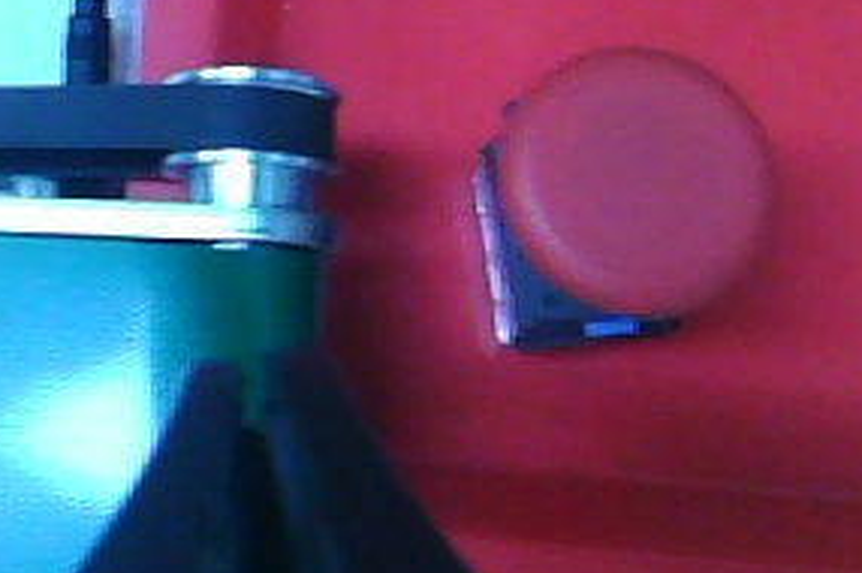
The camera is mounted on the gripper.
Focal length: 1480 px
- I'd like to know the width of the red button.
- 36 millimetres
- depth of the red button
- 205 millimetres
